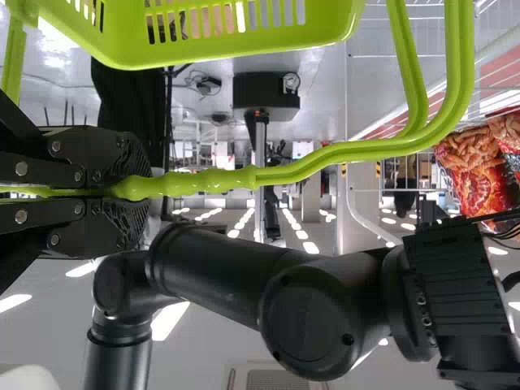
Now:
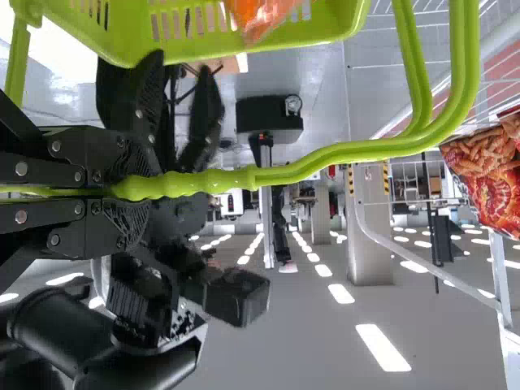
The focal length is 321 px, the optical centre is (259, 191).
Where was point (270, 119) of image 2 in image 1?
[267, 96]
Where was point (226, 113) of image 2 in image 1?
[222, 87]
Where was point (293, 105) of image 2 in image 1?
[291, 82]
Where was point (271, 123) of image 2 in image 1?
[268, 100]
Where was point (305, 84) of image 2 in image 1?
[305, 61]
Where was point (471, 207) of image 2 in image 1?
[454, 199]
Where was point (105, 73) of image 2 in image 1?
hidden
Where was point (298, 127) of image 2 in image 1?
[295, 106]
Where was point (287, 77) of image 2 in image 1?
[286, 54]
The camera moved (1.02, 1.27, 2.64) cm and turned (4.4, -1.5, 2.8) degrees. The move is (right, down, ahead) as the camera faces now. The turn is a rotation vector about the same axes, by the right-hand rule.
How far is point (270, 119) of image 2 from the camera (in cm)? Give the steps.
Match in image 1: (267, 96)
Lens distortion: small
Corrected for the turn = (267, 96) rotated by (-4.4, 1.5, -2.8) degrees = (271, 122)
Disparity in y = 122 - 119 = 3 px, too small to triangulate
Depth by eye: about 273.9 cm
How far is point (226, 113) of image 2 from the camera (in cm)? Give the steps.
Match in image 1: (222, 87)
Lens distortion: small
Corrected for the turn = (222, 87) rotated by (-4.4, 1.5, -2.8) degrees = (227, 116)
Disparity in y = 116 - 113 = 3 px, too small to triangulate
Depth by eye: about 316.0 cm
